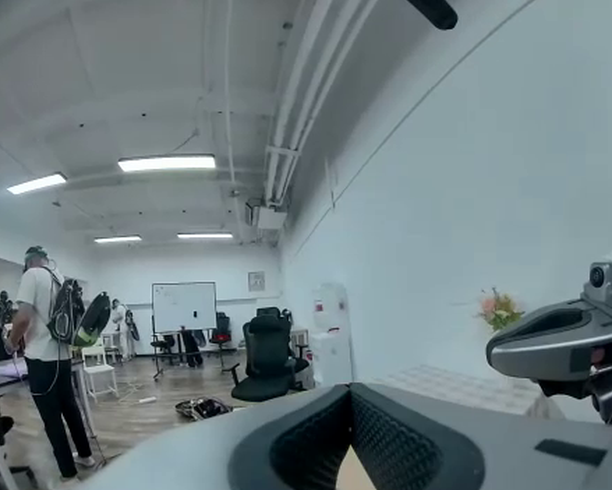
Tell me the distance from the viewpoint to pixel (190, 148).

305.9 centimeters.

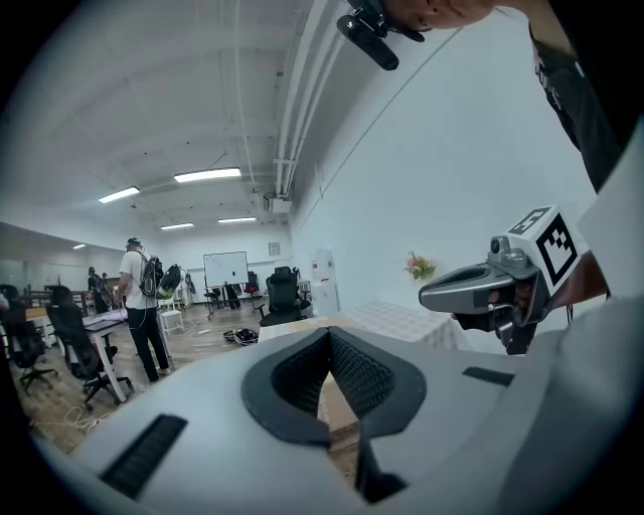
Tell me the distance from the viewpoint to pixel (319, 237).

253.7 centimeters.

